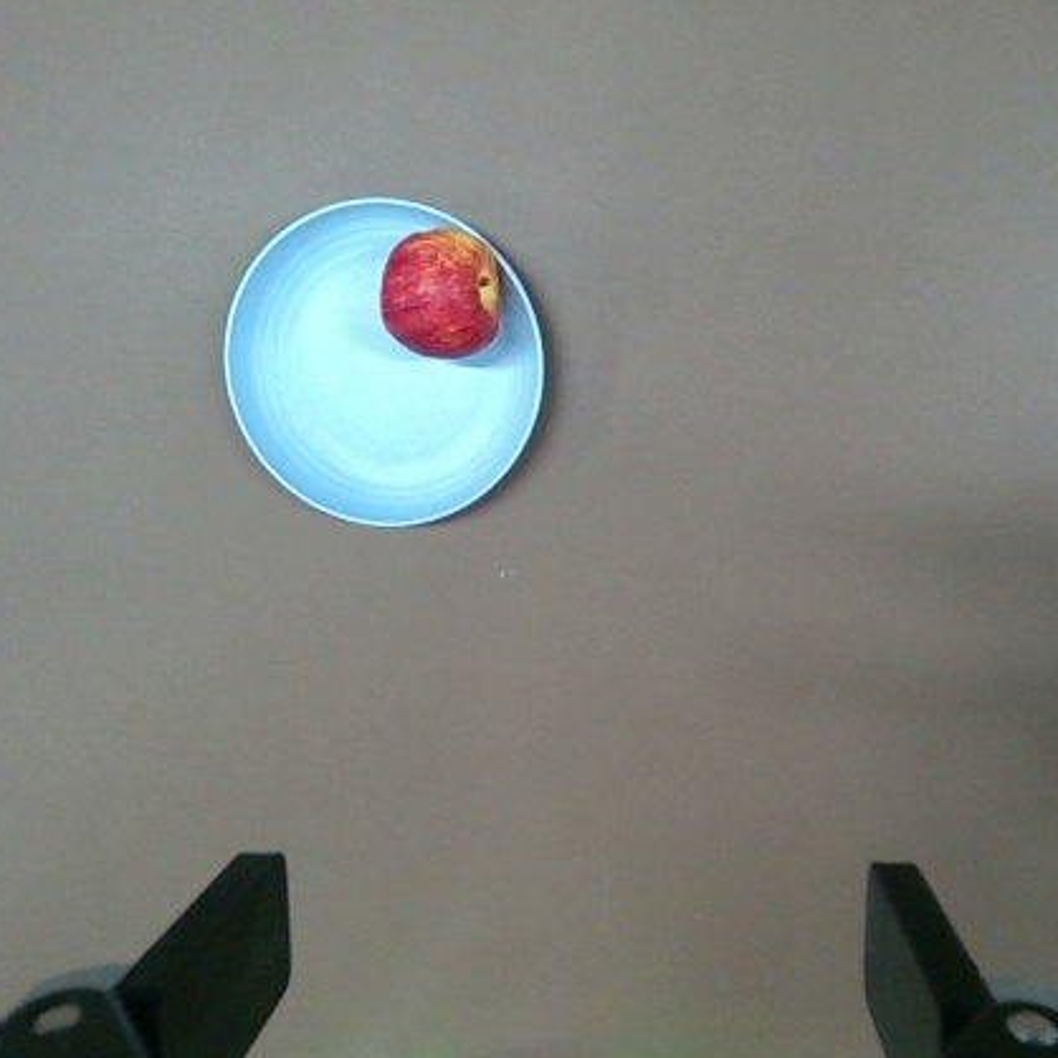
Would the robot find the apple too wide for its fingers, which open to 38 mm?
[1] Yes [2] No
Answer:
[1]
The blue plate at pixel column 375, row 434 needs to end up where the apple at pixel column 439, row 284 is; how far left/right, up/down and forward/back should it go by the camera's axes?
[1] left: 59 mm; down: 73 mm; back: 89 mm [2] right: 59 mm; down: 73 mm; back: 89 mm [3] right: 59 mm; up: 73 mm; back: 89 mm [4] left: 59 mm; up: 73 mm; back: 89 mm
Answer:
[3]
